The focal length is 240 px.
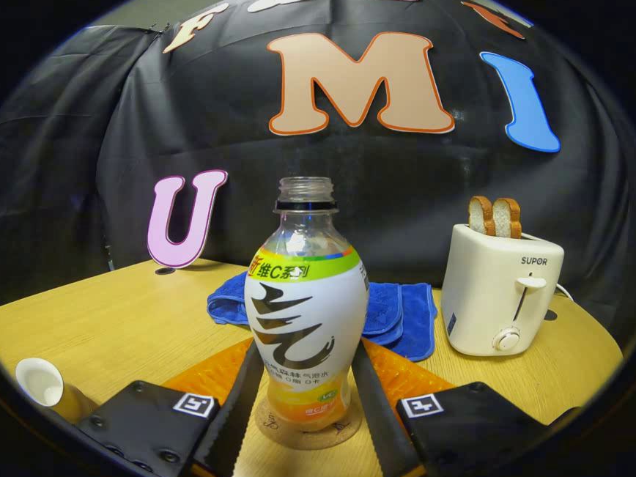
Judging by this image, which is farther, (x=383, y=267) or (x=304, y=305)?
(x=383, y=267)

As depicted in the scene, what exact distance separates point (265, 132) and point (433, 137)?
329 millimetres

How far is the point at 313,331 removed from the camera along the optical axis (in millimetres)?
87

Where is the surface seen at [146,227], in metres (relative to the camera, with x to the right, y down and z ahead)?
(-0.543, -0.041, 0.589)

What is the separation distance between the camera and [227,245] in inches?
21.76

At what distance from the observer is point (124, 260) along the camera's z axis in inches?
24.84

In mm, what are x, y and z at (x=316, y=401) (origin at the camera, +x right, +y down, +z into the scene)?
(0, 108, 104)

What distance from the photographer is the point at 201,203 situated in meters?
0.52

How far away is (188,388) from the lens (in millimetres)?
70

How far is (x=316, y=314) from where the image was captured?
3.40 inches

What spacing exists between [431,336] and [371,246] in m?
0.22

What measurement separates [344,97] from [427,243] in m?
0.33

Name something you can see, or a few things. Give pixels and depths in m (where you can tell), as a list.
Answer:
- white toaster [500,286]: 0.165 m
- water bottle [305,305]
- blue towel [396,316]: 0.272 m
- round coaster [307,434]

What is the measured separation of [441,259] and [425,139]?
243mm

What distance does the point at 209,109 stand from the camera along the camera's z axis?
1.519 feet

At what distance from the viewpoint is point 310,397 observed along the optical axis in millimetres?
102

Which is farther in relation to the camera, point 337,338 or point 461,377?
point 461,377

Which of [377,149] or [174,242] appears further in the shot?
[174,242]
